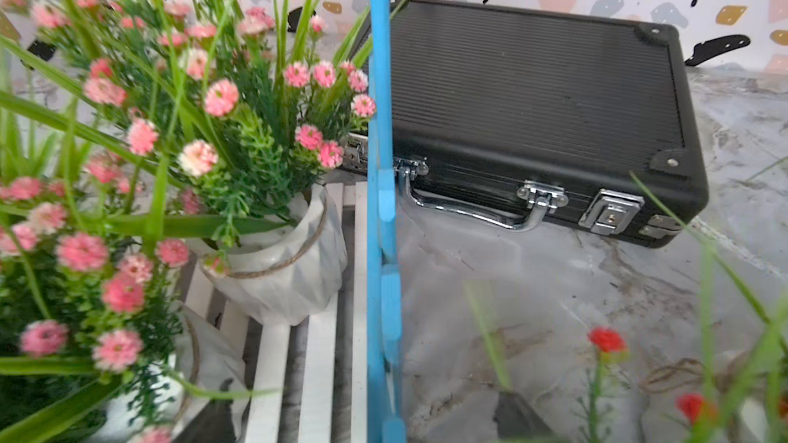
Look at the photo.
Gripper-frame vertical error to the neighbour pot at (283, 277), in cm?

4.0 cm down

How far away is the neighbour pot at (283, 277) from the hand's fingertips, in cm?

approx. 12.3 cm

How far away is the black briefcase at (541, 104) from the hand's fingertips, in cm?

approx. 27.2 cm

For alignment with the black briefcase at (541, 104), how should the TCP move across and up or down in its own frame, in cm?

13.7 cm right / 2.1 cm up

